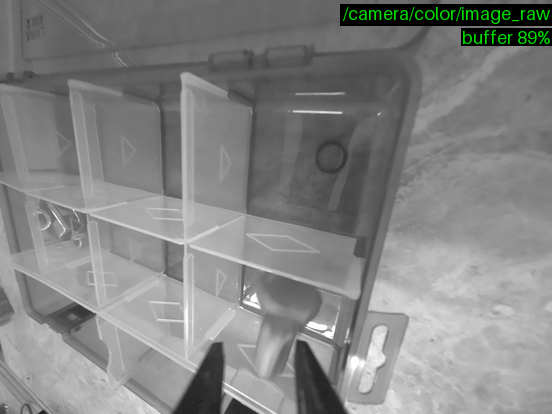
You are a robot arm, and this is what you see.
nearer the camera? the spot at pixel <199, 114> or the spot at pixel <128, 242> The spot at pixel <199, 114>.
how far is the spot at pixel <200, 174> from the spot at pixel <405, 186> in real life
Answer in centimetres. Roughly 9.7cm.
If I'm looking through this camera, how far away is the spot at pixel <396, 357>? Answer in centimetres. Roughly 9.4cm.
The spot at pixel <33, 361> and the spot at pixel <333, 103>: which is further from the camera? The spot at pixel <33, 361>.
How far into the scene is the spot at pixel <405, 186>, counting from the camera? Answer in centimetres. Roughly 11.8cm.
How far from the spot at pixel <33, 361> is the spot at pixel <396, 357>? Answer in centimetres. Roughly 59.8cm.
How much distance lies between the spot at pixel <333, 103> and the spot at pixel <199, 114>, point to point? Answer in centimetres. Roughly 6.8cm.
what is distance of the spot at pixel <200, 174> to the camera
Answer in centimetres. Roughly 10.3cm.
